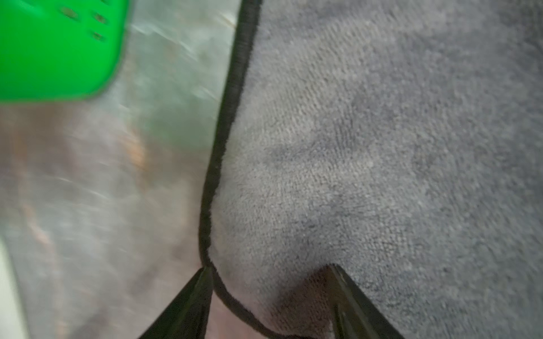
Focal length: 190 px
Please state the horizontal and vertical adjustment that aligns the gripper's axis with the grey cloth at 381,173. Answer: Right 47 millimeters, then up 50 millimeters.
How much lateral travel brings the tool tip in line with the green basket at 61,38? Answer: Left 93 millimeters.
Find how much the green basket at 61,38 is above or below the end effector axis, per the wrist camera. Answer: Up 98 millimeters.
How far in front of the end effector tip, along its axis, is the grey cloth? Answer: 7 millimeters.
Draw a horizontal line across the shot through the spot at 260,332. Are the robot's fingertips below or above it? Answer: Above.
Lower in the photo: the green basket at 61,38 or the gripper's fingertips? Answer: The gripper's fingertips.
